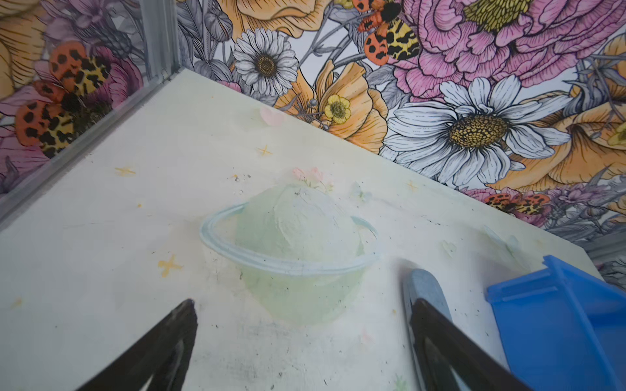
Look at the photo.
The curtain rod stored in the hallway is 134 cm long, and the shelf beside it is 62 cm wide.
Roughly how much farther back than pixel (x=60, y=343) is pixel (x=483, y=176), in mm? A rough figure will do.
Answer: 346 mm
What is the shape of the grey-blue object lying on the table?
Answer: Long and narrow with a rounded end
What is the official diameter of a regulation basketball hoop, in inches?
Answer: 18 inches
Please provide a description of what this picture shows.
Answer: Two dark gripper fingers extend over a pale tabletop painted with a ringed planet, with a blue plastic container and a slender grey-blue object on the right and a floral-patterned backdrop behind.
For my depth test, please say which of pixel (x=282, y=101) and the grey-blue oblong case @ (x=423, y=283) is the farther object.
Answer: Pixel (x=282, y=101)
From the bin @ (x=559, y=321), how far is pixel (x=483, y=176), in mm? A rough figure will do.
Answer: 323 mm
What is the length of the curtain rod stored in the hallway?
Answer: The curtain rod is 134 cm long.
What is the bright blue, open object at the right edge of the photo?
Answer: A plastic bin
